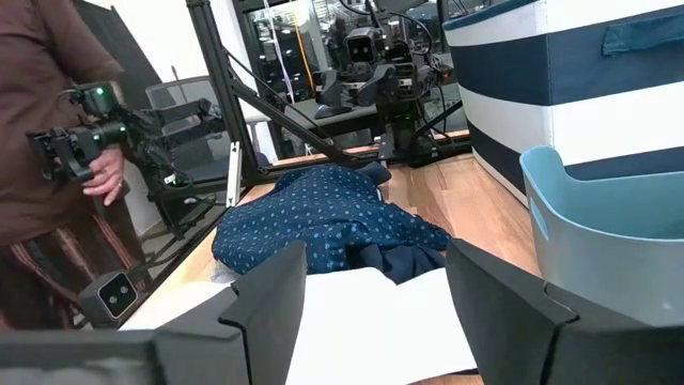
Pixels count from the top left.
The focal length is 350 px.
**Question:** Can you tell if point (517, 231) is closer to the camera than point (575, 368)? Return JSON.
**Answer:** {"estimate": false}

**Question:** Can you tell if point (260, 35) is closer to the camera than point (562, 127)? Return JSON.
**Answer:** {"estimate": false}

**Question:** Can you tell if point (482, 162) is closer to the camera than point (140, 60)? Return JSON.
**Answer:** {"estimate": true}

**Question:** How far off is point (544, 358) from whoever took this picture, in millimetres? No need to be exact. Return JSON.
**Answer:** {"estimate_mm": 61}

